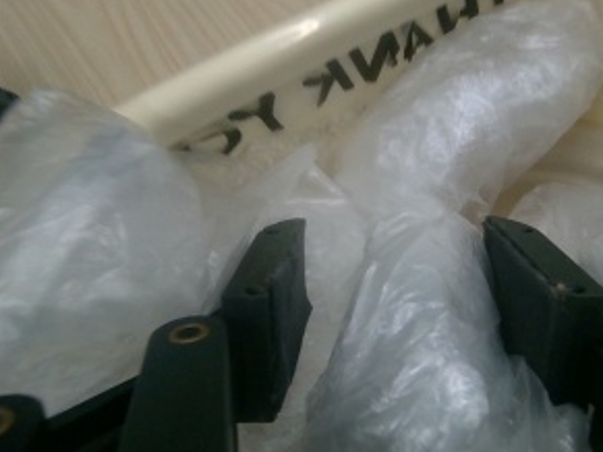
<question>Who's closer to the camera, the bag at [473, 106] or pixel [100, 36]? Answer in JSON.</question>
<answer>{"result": "bag at [473, 106]"}</answer>
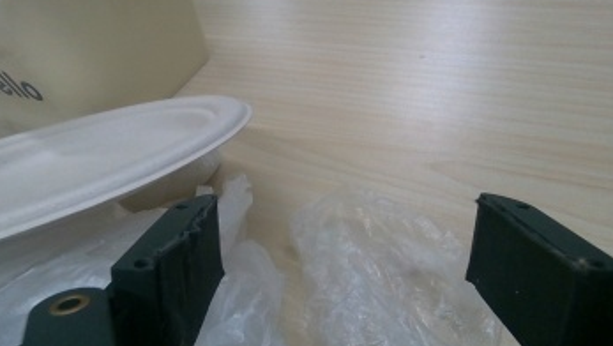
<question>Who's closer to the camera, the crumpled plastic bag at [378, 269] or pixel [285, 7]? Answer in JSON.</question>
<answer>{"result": "crumpled plastic bag at [378, 269]"}</answer>
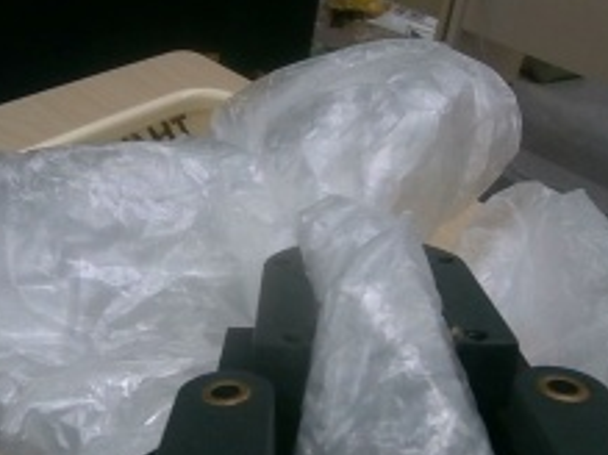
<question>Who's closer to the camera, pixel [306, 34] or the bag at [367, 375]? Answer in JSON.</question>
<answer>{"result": "bag at [367, 375]"}</answer>
